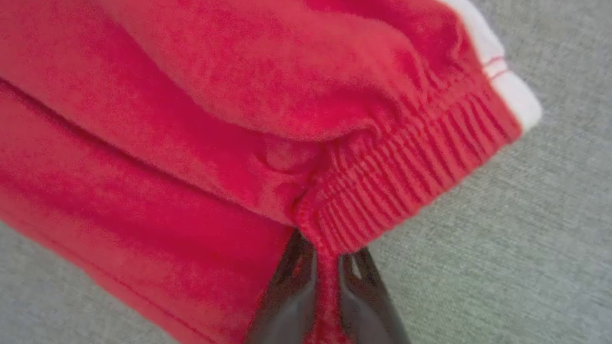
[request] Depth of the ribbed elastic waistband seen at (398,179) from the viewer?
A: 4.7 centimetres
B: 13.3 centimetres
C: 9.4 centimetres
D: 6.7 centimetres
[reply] C: 9.4 centimetres
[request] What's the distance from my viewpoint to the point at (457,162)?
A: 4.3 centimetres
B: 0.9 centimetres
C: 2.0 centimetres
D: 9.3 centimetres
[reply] D: 9.3 centimetres
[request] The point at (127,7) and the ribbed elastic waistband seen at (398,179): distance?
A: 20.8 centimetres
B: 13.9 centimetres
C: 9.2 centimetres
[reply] C: 9.2 centimetres
